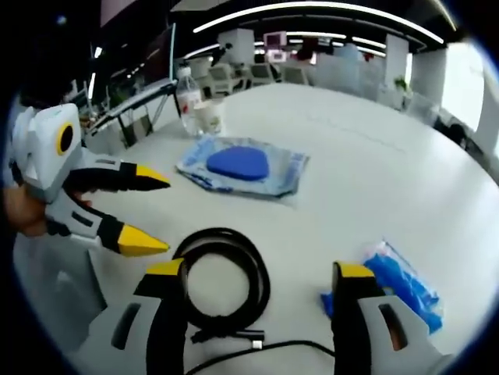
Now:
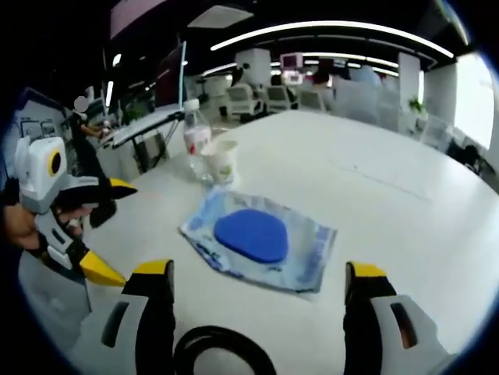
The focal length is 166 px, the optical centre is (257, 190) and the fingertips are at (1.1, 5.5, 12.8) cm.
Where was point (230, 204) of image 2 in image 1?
[219, 145]
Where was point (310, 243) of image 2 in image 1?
[287, 164]
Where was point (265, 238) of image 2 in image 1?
[249, 163]
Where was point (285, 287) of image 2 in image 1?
[268, 194]
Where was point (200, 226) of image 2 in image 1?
[194, 162]
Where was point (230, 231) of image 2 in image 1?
[220, 162]
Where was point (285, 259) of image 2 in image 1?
[267, 176]
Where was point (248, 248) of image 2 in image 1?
[235, 171]
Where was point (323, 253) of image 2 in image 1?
[298, 168]
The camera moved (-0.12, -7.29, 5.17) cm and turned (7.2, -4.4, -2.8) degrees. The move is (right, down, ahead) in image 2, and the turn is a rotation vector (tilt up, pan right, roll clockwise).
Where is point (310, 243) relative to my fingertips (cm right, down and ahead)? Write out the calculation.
In image 1: (287, 164)
Lens distortion: too large to triangulate
Depth by eye ≈ 19.3 cm
Right of the camera ≈ 6.7 cm
Down from the camera ≈ 6.6 cm
From the fingertips = (right, down, depth) - fingertips = (6.7, 6.6, 19.3) - (1.1, 5.5, 12.8) = (5.6, 1.1, 6.5) cm
If I closed now, would that point be between the fingertips? no
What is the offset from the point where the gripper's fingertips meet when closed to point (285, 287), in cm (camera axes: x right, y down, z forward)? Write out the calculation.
In image 1: (268, 194)
Lens distortion: too large to triangulate
Depth by eye ≈ 15.5 cm
Right of the camera ≈ 3.1 cm
Down from the camera ≈ 10.5 cm
From the fingertips = (right, down, depth) - fingertips = (3.1, 10.5, 15.5) - (1.1, 5.5, 12.8) = (2.0, 5.0, 2.7) cm
If I closed now, would that point be between the fingertips? no
